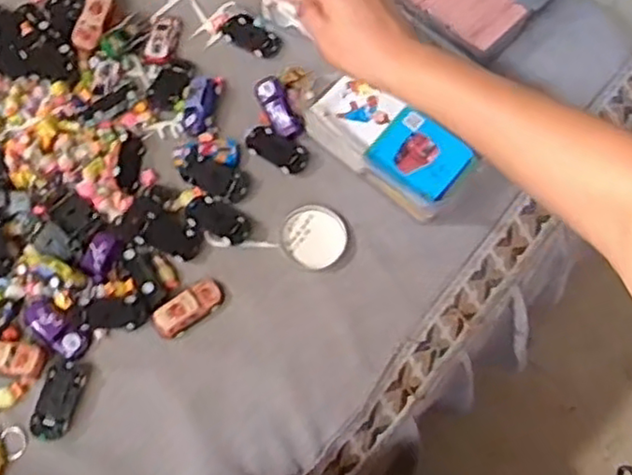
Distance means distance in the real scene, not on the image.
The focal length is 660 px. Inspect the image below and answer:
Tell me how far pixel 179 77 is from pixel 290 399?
35.0 centimetres

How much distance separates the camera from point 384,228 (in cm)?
64.3

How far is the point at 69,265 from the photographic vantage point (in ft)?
1.935

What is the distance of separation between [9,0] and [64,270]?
0.361 metres

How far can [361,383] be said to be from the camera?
1.981ft

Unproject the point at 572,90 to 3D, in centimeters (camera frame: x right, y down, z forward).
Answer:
(28.9, -16.6, 74.8)

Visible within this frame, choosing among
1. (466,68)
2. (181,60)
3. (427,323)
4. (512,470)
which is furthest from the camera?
(512,470)

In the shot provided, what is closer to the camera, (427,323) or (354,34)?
(354,34)

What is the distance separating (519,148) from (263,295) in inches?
10.63

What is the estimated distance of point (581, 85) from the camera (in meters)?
0.753

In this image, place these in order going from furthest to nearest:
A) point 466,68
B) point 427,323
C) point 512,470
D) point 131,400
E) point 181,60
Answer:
point 512,470 > point 181,60 > point 427,323 > point 131,400 > point 466,68

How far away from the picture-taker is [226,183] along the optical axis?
639 millimetres

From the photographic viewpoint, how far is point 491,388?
1023 millimetres

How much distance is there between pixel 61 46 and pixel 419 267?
0.435 meters

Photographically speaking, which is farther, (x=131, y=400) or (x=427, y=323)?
(x=427, y=323)

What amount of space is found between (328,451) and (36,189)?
0.372 metres

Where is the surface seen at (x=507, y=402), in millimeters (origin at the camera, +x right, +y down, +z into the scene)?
(294, 254, 1021)

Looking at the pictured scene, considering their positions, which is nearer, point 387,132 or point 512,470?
point 387,132

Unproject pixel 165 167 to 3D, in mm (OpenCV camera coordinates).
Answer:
(-150, -70, 665)

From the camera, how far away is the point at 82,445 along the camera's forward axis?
1.805 ft

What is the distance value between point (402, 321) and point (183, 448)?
8.88 inches

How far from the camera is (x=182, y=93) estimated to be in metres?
0.685

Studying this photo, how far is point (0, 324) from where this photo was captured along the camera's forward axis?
0.595m
